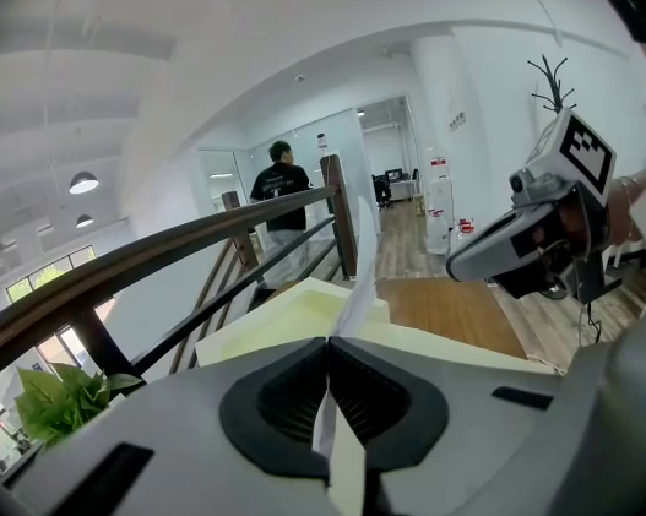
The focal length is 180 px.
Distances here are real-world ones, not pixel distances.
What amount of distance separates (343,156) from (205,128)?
7.745 ft

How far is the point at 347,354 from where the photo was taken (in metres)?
0.087

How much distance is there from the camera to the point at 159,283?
1.418m

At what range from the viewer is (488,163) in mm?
1013

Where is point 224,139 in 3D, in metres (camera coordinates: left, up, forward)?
(1.957, 2.339, 3.023)

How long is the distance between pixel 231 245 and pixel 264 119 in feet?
9.465

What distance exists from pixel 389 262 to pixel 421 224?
1.620 metres

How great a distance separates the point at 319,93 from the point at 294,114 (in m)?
0.613

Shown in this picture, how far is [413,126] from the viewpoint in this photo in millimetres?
2405

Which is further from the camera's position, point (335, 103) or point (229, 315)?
point (335, 103)

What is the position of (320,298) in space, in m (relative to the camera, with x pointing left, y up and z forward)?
(0.006, -0.092, 0.415)

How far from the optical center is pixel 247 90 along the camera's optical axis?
53.06 inches

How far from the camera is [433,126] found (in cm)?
222.9

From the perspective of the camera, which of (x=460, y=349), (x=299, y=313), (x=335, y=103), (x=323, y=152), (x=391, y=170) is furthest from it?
(x=391, y=170)

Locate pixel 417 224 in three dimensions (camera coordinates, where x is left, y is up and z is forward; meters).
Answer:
(-1.840, 0.638, 3.333)

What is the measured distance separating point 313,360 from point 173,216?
147.17 inches

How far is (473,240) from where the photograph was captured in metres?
0.148

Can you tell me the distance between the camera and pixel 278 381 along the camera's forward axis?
2.57 inches

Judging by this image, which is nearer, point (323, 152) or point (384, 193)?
point (323, 152)

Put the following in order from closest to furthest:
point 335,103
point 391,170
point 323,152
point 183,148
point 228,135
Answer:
point 323,152
point 183,148
point 335,103
point 228,135
point 391,170

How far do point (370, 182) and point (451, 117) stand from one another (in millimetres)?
1901

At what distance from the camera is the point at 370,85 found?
7.729 feet
